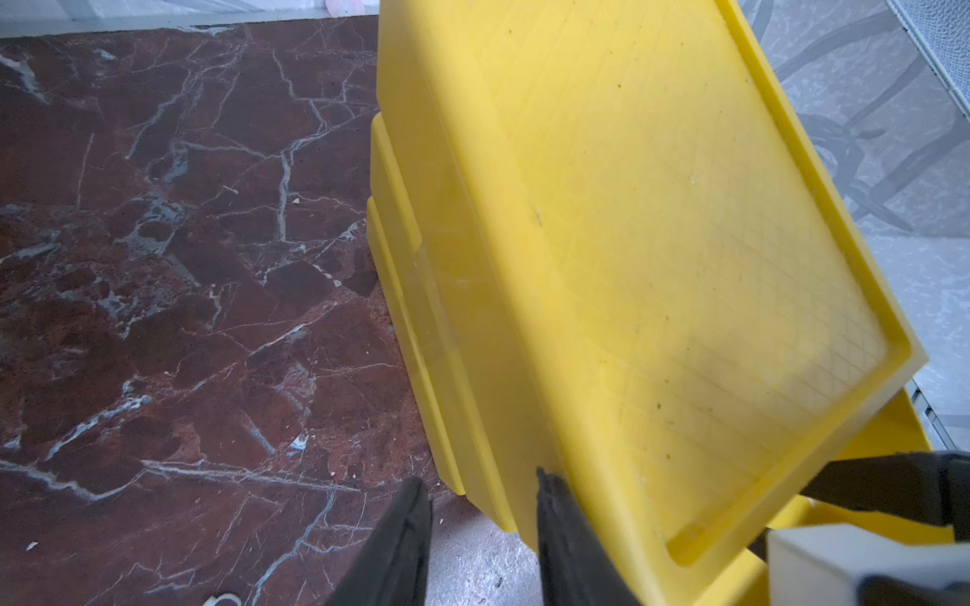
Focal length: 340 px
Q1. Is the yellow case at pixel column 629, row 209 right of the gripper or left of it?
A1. right

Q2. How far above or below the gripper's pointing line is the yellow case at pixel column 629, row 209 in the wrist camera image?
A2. 62 mm up

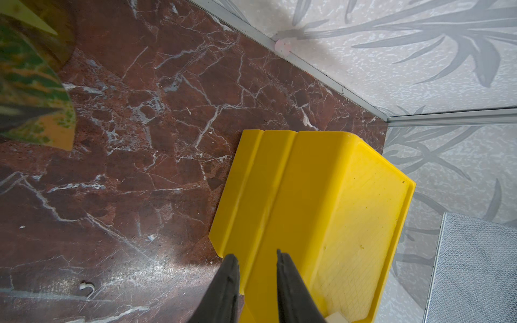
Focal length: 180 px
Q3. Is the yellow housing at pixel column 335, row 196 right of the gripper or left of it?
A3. right

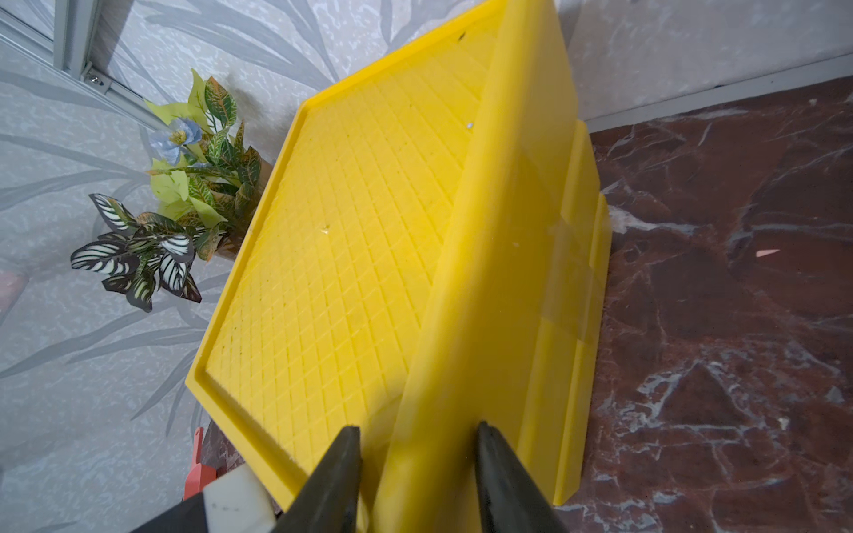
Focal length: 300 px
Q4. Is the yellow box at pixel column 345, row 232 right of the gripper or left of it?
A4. left

